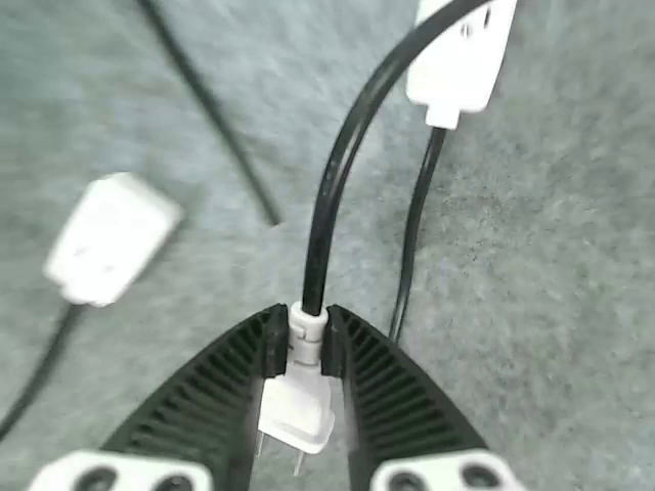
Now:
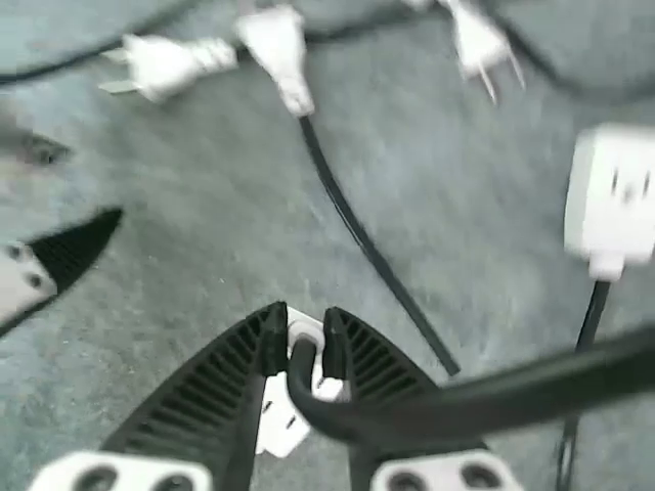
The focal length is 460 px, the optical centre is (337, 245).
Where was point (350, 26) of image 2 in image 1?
out of view
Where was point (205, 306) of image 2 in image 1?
[11, 145]
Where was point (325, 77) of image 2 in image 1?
out of view
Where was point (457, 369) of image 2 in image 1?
[279, 217]
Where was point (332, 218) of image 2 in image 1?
[151, 46]
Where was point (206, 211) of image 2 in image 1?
[4, 31]
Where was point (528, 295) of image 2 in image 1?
[369, 148]
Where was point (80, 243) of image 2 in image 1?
out of view
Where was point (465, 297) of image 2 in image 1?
[303, 147]
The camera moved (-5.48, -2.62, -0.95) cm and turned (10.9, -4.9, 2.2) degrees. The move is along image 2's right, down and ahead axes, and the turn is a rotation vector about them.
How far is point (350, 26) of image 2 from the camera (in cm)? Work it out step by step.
Match in image 1: out of view, so can't triangulate
Estimated depth ≈ 19.5 cm
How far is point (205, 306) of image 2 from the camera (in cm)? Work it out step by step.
Match in image 1: (11, 145)
Lens distortion: small
Corrected for the turn = (11, 145) rotated by (-10.9, 4.9, -2.2) degrees = (71, 248)
Shift in x = 71 − 205 = -134 px
Pixels from centre = 71 − 337 = -266 px
Depth = (focal length × move right − pixels from centre × move ahead) ÷ shift = (460 × (-5.48) − (-266) × (-0.95)) ÷ (-134) = (-2520.8 − 252.7) ÷ (-134) = -2773.5 ÷ (-134) = 20.7 cm
